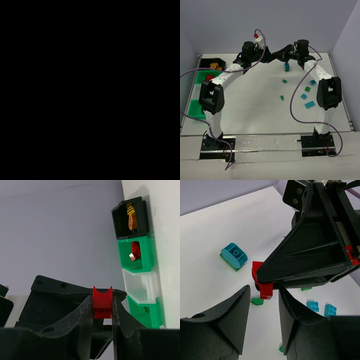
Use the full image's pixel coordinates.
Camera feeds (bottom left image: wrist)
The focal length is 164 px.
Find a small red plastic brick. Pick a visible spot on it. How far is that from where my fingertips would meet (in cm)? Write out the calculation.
Where the fingertips would meet: pixel (103, 299), depth: about 14.9 cm
Small red plastic brick: pixel (101, 301), depth: about 12.9 cm
Ahead = object depth - fingertip depth = 12.9 - 14.9 = -2.0 cm
Right of the fingertips: about 0.0 cm
Down from the fingertips: about -0.1 cm
Total distance = sqrt(ahead^2 + right^2 + down^2) = sqrt((-2.0)^2 + 0.0^2 + (-0.1)^2) = 2.0 cm
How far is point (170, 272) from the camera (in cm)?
49.0
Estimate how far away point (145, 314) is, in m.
0.74
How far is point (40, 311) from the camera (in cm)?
20.3
